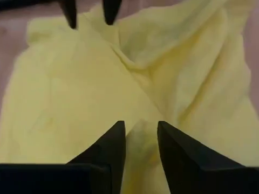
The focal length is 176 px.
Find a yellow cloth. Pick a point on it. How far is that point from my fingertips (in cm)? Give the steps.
Where the fingertips would meet: at (139, 127), depth ≈ 10.9 cm
Yellow cloth: at (137, 125), depth ≈ 16.3 cm
Ahead = object depth - fingertip depth = 16.3 - 10.9 = 5.4 cm
Right of the fingertips ≈ 0.4 cm
Down from the fingertips ≈ 0.7 cm
Straight-line distance = √(ahead² + right² + down²) = √(5.4² + 0.4² + 0.7²) = 5.5 cm
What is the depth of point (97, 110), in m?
0.18
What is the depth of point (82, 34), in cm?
23.7
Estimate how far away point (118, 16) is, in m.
0.24
